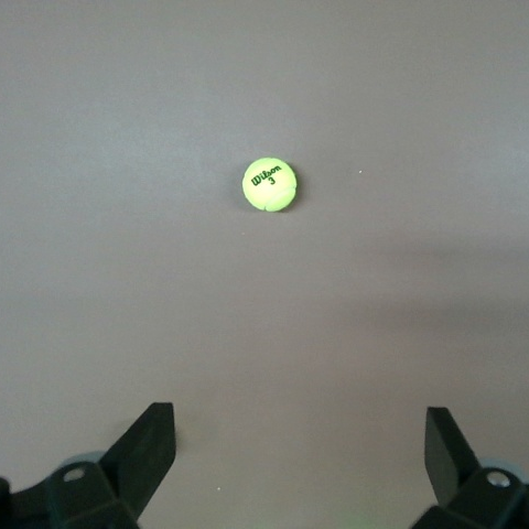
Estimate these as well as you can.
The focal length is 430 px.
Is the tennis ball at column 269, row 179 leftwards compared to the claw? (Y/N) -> Y
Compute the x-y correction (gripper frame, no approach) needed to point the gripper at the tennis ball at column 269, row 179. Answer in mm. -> left by 62 mm, then up by 141 mm
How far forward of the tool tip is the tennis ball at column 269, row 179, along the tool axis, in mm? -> approximately 376 mm
